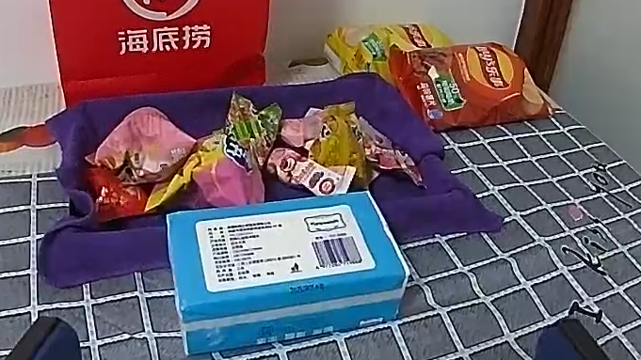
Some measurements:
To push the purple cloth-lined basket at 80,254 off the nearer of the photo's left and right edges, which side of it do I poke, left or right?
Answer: Right
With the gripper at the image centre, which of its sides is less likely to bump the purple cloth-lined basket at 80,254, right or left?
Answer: Right
